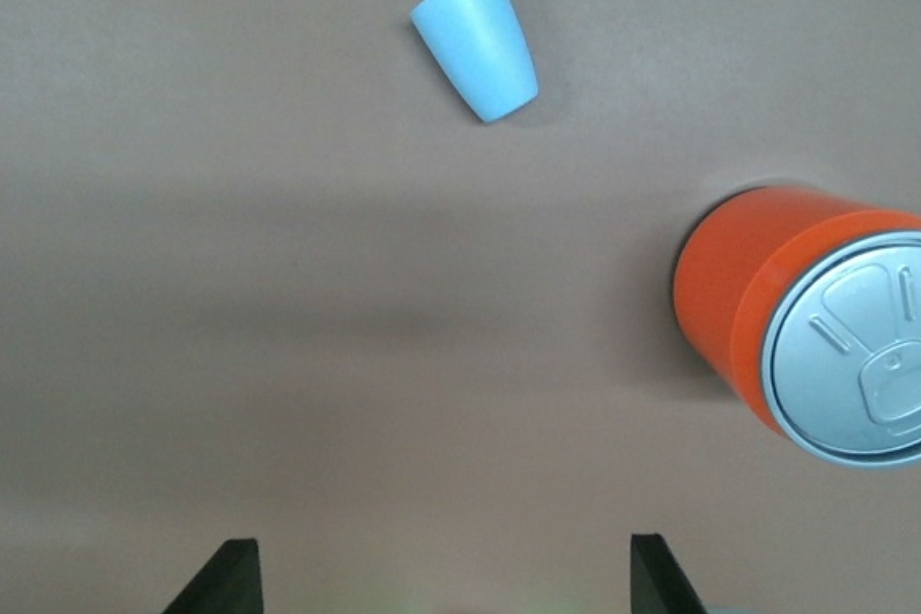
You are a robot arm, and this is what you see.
For the small light-blue tapered plastic cup located at (468, 25) to get to the orange can located at (847, 317), it must be dragged across the image to the right.
the on-screen vertical direction for getting the orange can located at (847, 317) to the small light-blue tapered plastic cup located at (468, 25) is up
